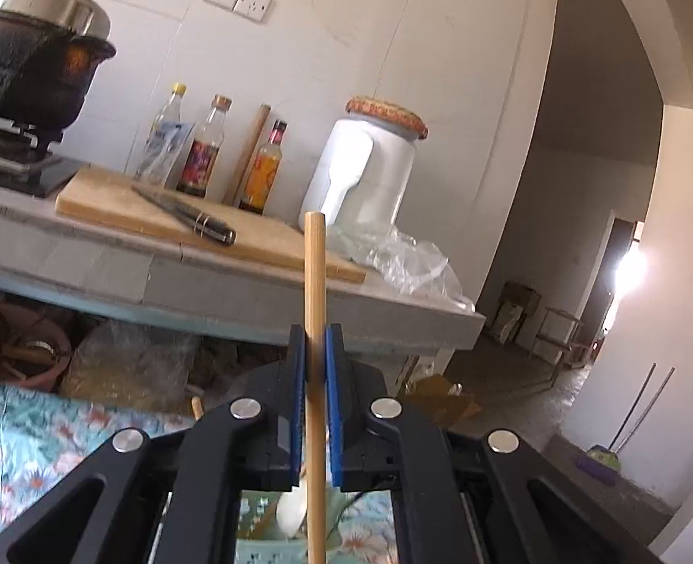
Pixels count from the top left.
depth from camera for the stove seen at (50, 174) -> About 39.5 centimetres
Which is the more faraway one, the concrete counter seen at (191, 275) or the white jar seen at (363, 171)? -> The white jar
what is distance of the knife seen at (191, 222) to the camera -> About 39.5 centimetres
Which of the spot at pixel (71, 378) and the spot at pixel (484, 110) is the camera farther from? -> The spot at pixel (484, 110)
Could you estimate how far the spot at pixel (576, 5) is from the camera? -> About 201.9 centimetres
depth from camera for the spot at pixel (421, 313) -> About 60.5 centimetres
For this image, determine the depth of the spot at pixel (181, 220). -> About 41.3 centimetres
